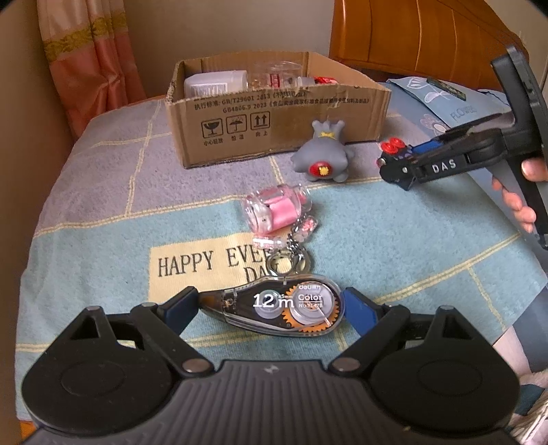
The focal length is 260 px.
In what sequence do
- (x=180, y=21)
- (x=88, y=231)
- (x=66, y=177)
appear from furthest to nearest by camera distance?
(x=180, y=21)
(x=66, y=177)
(x=88, y=231)

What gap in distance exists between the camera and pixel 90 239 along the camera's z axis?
0.197 m

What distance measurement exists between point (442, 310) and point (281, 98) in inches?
8.87

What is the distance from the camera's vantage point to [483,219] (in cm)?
22.7

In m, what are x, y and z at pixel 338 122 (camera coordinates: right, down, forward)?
(0.071, -0.113, 0.246)

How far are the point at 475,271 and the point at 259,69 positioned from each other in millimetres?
433

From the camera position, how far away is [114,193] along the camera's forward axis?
9.26 inches

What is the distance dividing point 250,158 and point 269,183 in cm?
4.6

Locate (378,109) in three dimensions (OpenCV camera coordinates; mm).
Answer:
(129, -146, 265)

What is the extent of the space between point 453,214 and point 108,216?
0.363m

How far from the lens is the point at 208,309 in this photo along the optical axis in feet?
0.448

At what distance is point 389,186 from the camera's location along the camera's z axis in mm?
253

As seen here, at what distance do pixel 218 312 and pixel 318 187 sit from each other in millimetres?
161

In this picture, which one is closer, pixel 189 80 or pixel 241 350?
pixel 241 350

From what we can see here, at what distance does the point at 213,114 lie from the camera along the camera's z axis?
0.220 meters

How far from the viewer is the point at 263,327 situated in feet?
0.441

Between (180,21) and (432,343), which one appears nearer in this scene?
(432,343)

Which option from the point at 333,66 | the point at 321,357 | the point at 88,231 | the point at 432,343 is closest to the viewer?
the point at 432,343

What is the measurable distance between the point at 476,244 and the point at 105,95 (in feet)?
2.620

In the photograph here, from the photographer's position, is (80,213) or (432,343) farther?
(80,213)

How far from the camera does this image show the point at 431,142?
9.40 inches

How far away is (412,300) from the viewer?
0.168 metres

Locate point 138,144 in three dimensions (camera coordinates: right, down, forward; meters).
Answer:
(-0.176, -0.114, 0.294)
